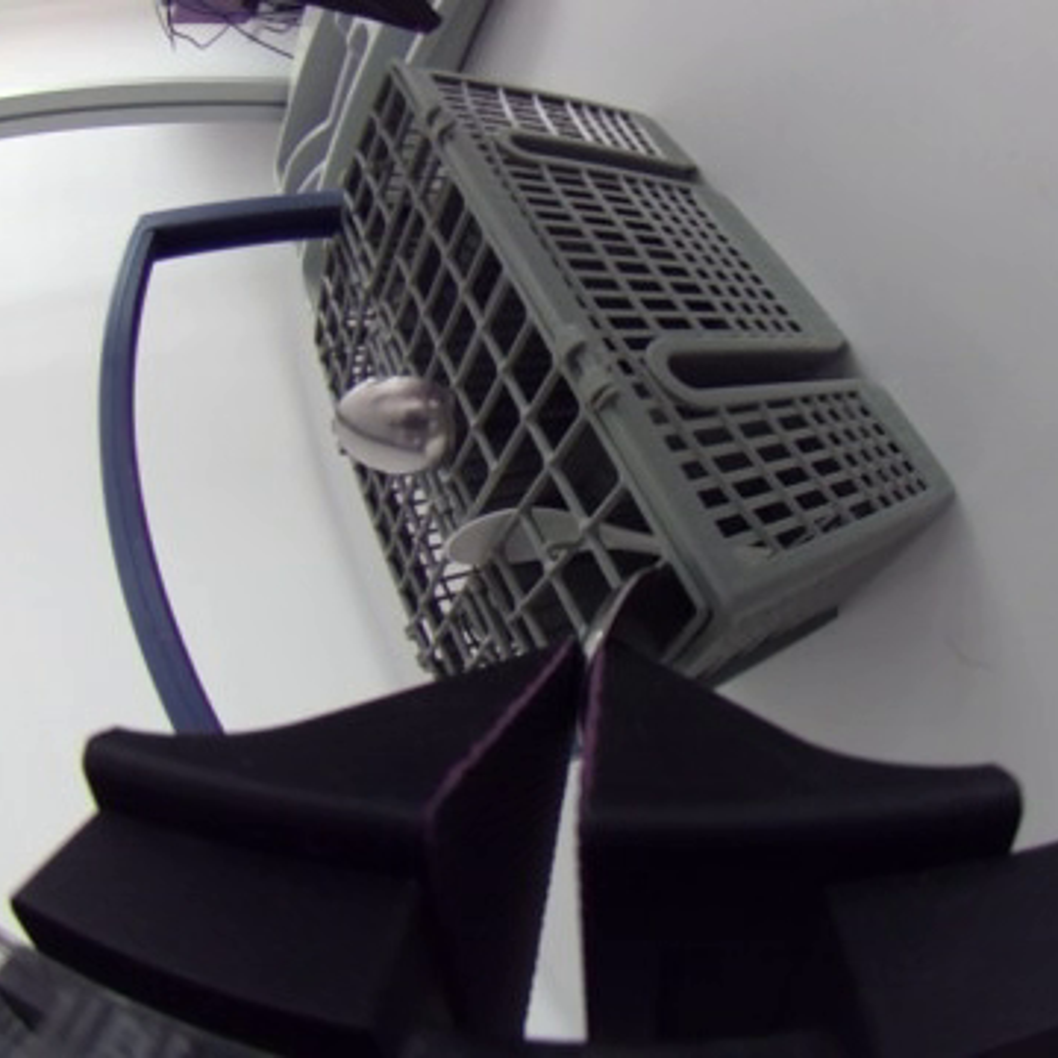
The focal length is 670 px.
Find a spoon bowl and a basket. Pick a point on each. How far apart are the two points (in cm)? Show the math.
Spoon bowl: at (386, 421), depth ≈ 16.8 cm
Basket: at (680, 351), depth ≈ 15.8 cm
Gap in the image plane ≈ 7.8 cm
Depth gap = 16.8 - 15.8 = 1.0 cm
Distance = sqrt(gap in the image plane^2 + depth gap^2) = sqrt(7.8^2 + 1.0^2) = 7.9 cm
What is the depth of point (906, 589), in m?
0.212
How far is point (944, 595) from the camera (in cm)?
20.1
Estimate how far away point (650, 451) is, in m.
0.130
